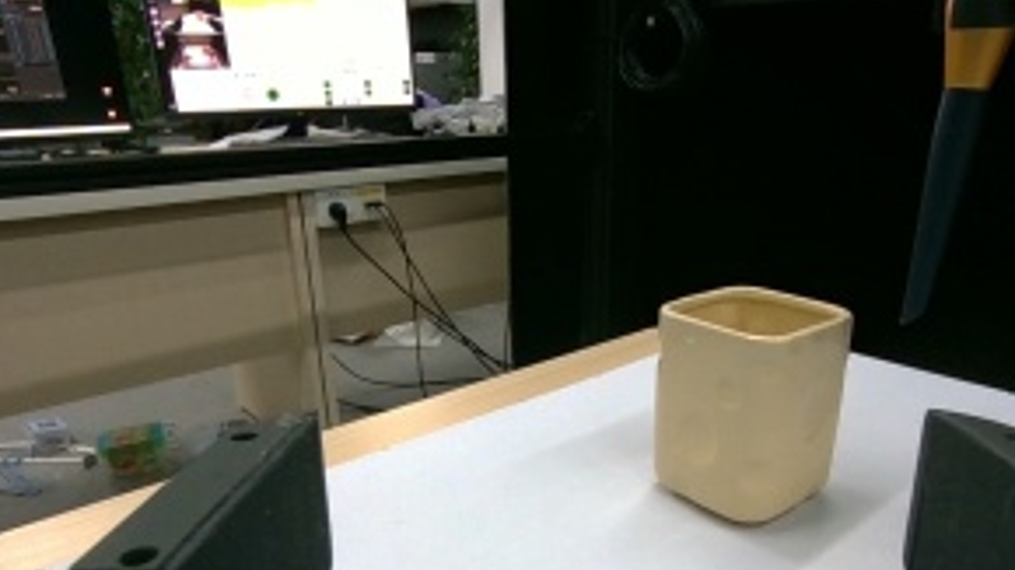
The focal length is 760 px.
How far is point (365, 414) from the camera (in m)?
2.079
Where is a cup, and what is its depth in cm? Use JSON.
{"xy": [754, 340], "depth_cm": 36.8}
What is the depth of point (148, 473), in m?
1.789
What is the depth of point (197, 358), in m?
1.567
